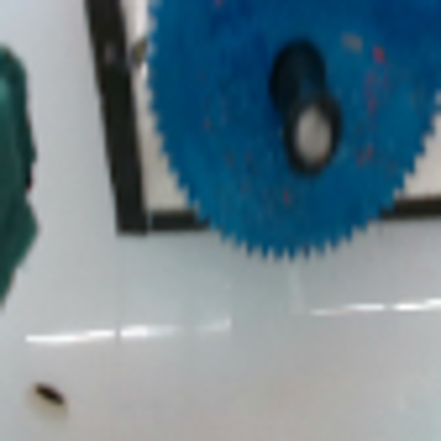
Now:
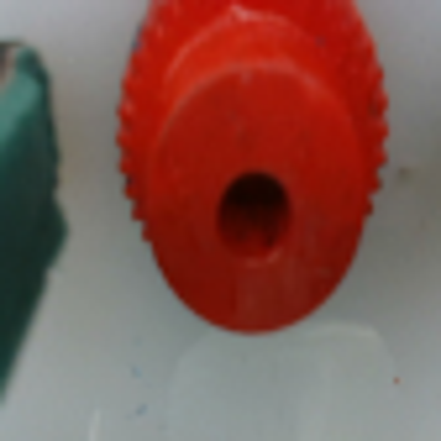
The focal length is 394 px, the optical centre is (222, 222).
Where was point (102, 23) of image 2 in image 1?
out of view
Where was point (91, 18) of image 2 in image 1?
out of view
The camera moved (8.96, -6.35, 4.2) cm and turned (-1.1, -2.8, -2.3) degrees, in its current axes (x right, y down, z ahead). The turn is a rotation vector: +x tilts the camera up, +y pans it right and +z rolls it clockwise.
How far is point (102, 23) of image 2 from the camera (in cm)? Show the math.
Match in image 1: out of view, so can't triangulate
Depth by eye ≈ 18.0 cm
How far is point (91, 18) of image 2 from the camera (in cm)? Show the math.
Match in image 1: out of view, so can't triangulate
Depth by eye ≈ 18.0 cm
